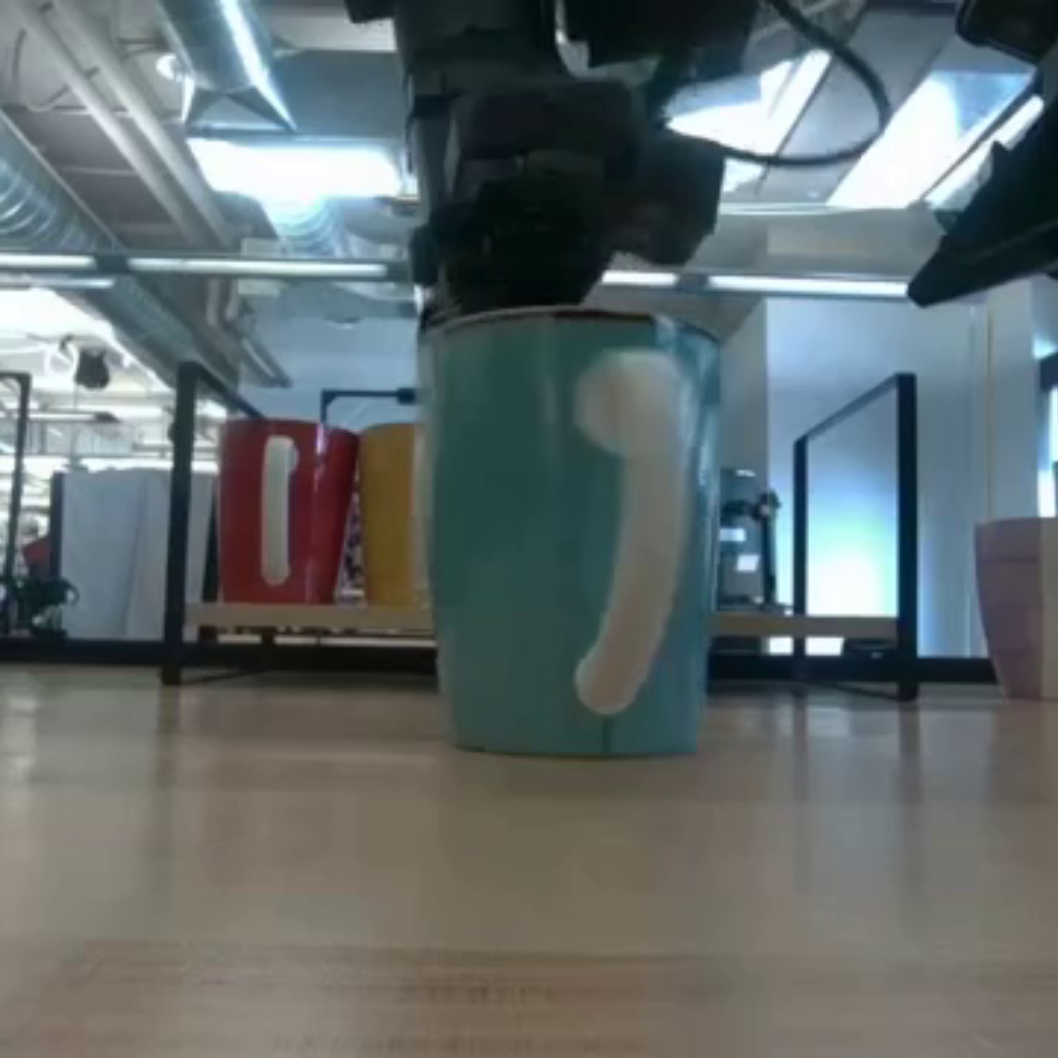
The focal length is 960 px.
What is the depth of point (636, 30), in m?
0.351
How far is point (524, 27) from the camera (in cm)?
34.0
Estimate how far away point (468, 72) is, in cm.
33.3
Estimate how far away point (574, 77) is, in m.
0.265
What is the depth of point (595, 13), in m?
0.355
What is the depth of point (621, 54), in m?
0.362
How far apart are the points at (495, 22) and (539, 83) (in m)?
0.092
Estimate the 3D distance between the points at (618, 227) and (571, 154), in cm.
11.1
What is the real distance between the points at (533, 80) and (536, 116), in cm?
1.0
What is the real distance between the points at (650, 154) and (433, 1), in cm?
12.6
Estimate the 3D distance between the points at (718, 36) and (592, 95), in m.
0.128
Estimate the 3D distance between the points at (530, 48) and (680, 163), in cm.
6.7
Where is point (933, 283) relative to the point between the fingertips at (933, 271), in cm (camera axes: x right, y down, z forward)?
0.8, 0.0, 1.9
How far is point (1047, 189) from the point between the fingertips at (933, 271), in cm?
4.6
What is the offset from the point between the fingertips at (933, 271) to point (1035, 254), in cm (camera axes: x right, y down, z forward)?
4.8, -1.2, 1.8
